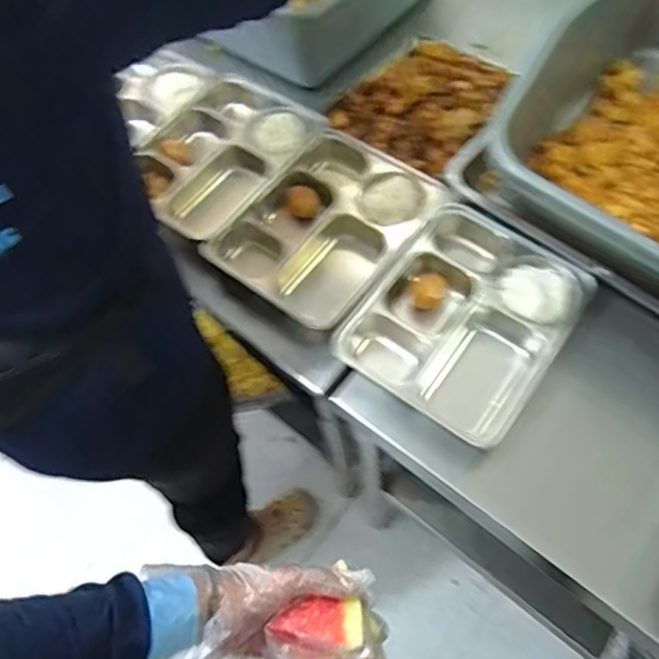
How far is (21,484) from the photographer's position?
184.1 cm

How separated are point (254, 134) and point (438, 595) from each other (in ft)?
3.584

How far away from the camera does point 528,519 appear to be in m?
0.728

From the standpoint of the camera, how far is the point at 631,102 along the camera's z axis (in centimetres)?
84.7

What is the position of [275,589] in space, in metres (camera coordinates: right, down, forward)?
(-0.045, 0.218, 0.494)

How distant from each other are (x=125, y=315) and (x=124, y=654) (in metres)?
0.323

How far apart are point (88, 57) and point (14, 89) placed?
0.061 metres

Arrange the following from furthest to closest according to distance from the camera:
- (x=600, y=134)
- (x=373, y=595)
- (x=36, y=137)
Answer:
(x=373, y=595) > (x=600, y=134) > (x=36, y=137)

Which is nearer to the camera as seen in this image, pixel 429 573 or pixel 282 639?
pixel 282 639

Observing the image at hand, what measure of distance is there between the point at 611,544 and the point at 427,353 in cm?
30.5

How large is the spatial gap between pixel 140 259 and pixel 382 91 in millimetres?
521

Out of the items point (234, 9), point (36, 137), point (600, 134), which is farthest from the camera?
point (600, 134)

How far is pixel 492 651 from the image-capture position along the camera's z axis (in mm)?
1273

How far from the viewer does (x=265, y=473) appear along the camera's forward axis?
1.551 metres

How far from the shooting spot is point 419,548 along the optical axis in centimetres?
145.0

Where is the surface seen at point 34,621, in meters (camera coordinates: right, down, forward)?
(-0.202, 0.200, 0.404)

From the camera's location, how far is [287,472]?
5.133 feet

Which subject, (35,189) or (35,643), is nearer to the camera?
(35,643)

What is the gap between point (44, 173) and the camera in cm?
47.2

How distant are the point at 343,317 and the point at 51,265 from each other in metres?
0.334

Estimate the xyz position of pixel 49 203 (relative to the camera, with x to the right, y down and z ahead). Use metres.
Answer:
(-0.234, -0.105, 0.491)

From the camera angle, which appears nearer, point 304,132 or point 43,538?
point 304,132

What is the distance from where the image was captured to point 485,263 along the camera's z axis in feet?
2.690
